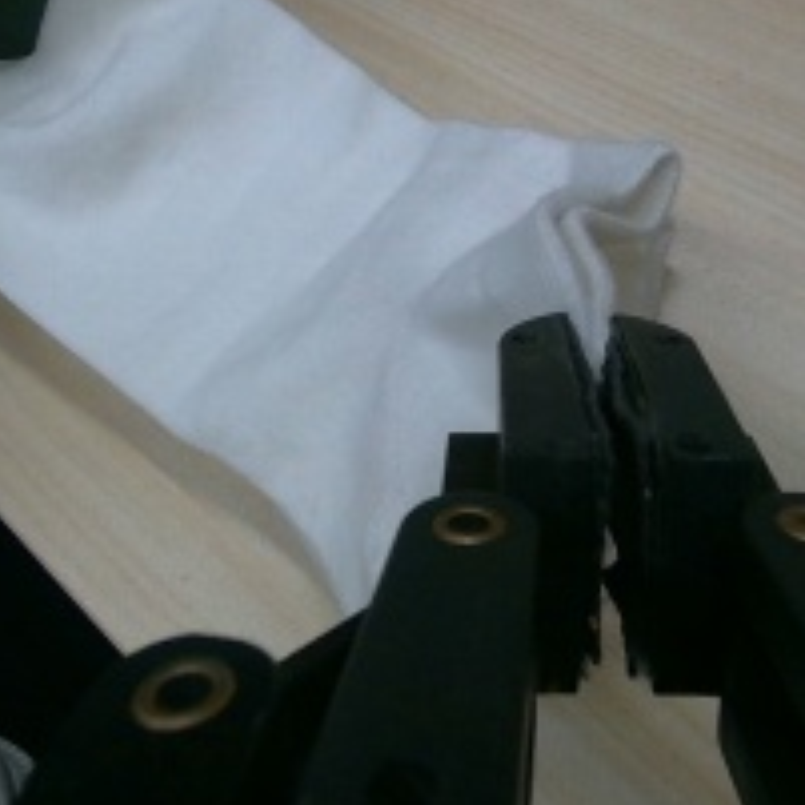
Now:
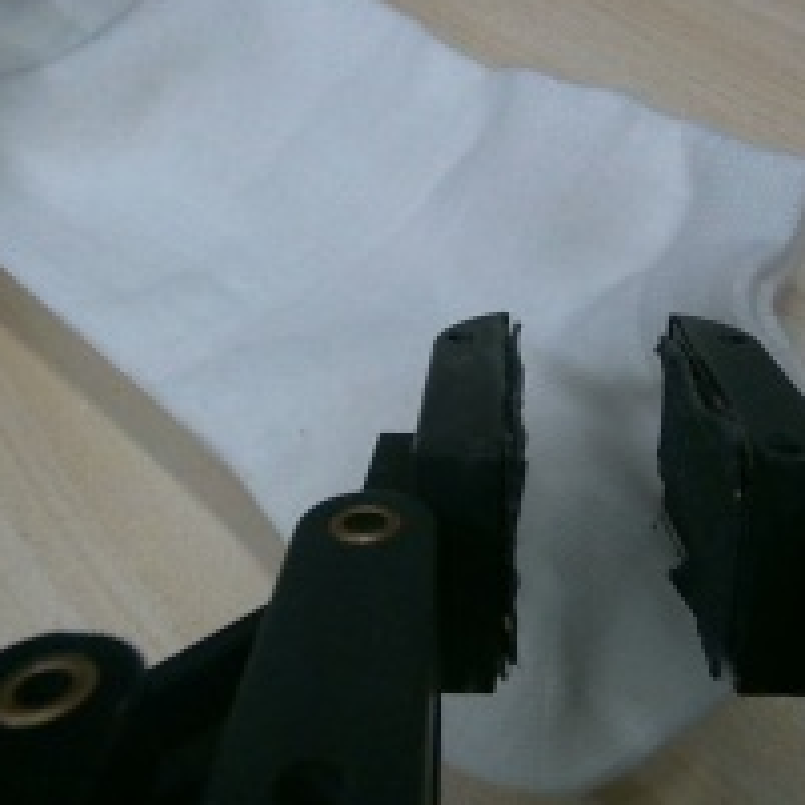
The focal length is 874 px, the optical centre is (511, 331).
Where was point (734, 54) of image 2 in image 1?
out of view
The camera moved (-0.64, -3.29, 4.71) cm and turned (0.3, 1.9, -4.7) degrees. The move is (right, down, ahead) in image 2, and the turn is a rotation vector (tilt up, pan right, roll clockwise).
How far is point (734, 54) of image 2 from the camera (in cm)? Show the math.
In image 1: out of view, so can't triangulate
Estimated depth ≈ 15.7 cm
